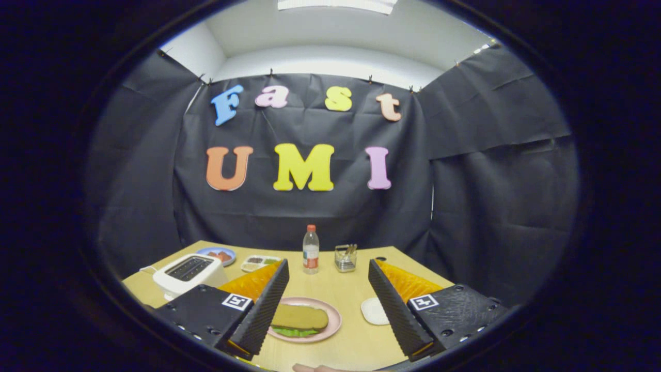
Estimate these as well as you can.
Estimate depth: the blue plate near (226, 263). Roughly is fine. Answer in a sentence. It's 514 mm away.
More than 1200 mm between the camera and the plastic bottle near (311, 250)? no
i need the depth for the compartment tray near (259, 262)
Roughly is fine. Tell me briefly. Roughly 602 mm.
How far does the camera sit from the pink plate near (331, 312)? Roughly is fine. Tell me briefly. Roughly 308 mm from the viewpoint.
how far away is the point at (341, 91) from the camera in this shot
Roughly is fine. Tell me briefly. About 1023 mm.
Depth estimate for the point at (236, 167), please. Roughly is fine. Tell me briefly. Approximately 872 mm.
